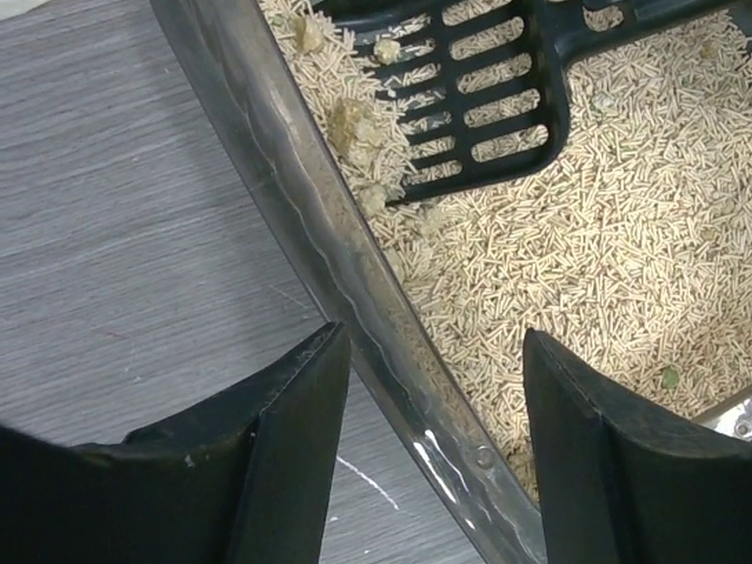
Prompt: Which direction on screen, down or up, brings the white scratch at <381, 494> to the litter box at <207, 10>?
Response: up

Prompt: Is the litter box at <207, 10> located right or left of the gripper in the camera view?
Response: left

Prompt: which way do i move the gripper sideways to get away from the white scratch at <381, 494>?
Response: right

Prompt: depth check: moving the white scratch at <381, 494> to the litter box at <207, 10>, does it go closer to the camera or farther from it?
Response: closer

